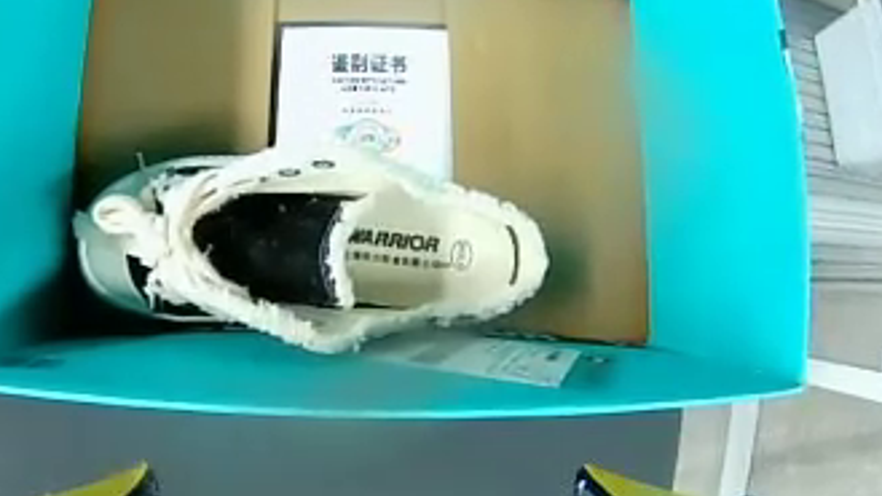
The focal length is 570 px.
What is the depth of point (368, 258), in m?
0.32
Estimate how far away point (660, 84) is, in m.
0.32
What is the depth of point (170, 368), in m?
0.24
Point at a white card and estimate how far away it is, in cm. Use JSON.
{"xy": [371, 87], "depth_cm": 34.6}
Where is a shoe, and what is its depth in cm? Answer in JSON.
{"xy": [323, 248], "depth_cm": 26.2}
